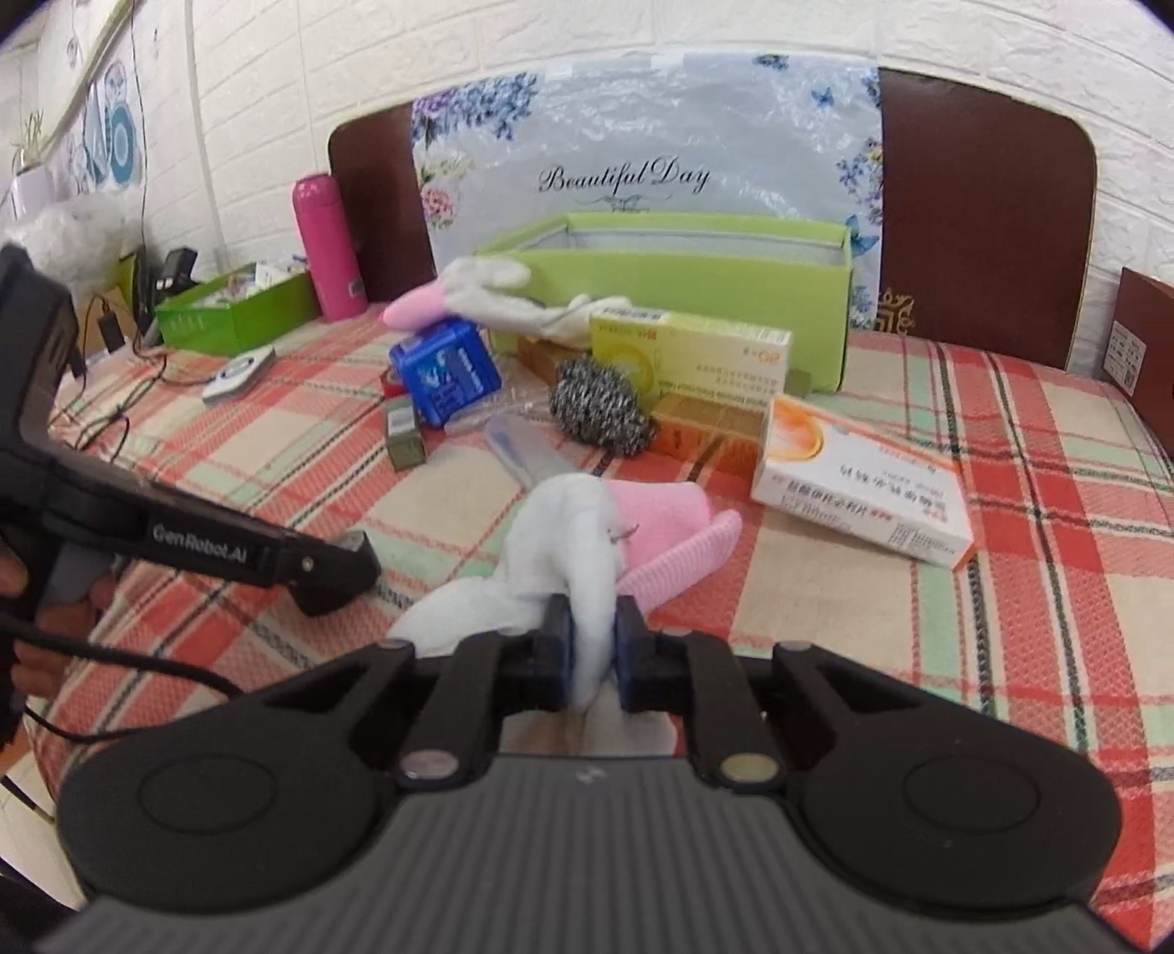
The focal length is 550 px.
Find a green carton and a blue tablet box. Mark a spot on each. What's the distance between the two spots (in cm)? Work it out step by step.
Green carton: pixel (760, 269), depth ~ 30.7 cm
Blue tablet box: pixel (446, 369), depth ~ 33.6 cm
Gap across the image ~ 20.4 cm
Depth gap = 33.6 - 30.7 = 2.9 cm
Distance = sqrt(gap across the image**2 + depth gap**2) = sqrt(20.4**2 + 2.9**2) = 20.6 cm
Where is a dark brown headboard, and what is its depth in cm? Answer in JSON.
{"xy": [988, 177], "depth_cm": 31.1}
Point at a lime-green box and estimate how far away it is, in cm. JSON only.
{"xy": [226, 329], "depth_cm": 54.3}
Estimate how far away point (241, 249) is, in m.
0.760
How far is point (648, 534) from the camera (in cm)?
19.0
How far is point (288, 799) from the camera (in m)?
0.045
